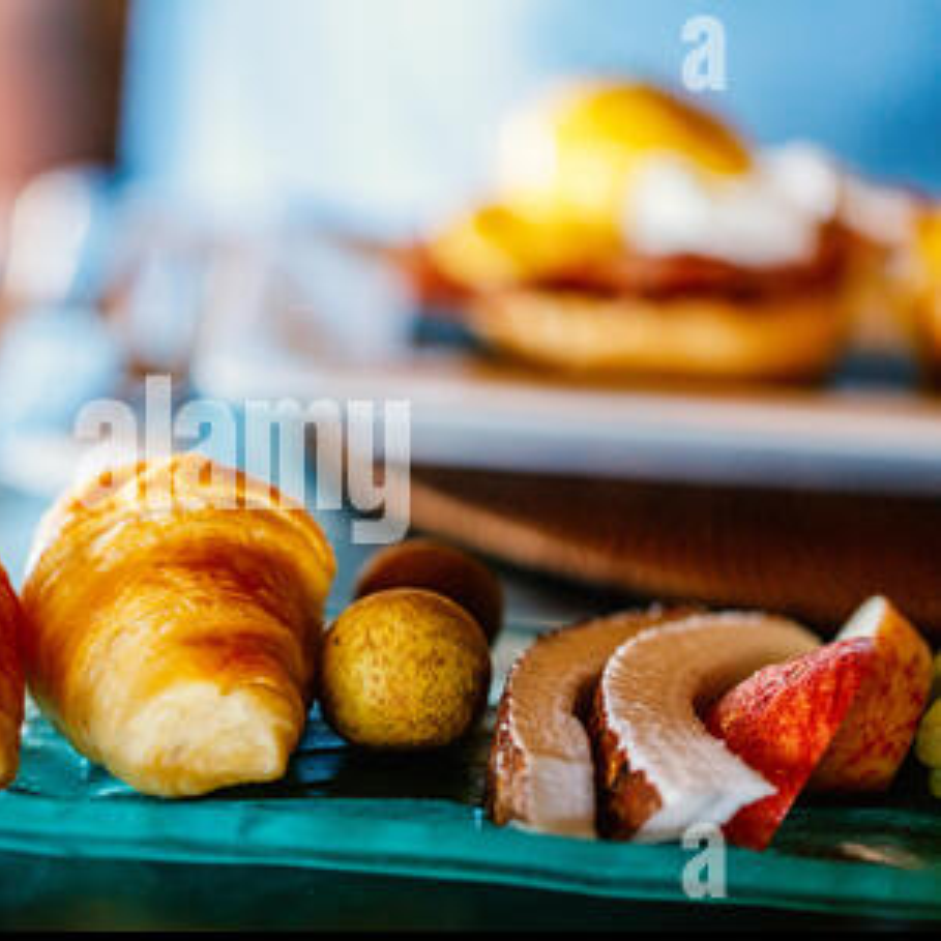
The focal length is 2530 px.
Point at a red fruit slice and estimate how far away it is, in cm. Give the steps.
Position in the image: (787, 728)
Edges: (728, 840), (846, 641)
Size in pixels = √((846 - 728)² + (840 - 641)²) = 231 px
Physical size ≈ 4.2 cm
Depth = focal length × physical size / size in pixels = 2530 × 4.2 / 231 = 46.0 cm
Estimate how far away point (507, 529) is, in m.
0.67
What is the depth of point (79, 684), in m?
0.47
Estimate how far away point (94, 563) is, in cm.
48.7
